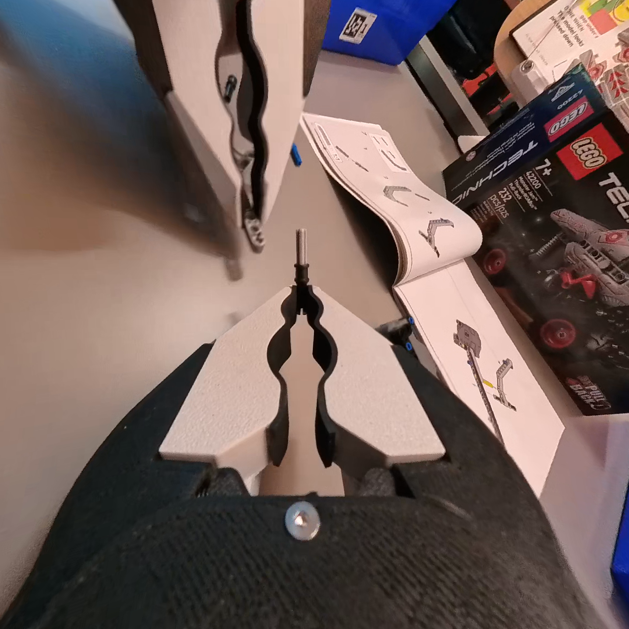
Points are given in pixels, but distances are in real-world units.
The point at (466, 42) to the point at (564, 243), how far? -> 2269 millimetres
What distance separates the point at (36, 20) from the camera? -> 166 millimetres
Say the depth of the point at (191, 357). -> 88 millimetres
Given 42 millimetres, is the point at (484, 429) nearer the camera than that? -> no
Can you measure the point at (603, 364) to the point at (191, 357)? -> 390 millimetres
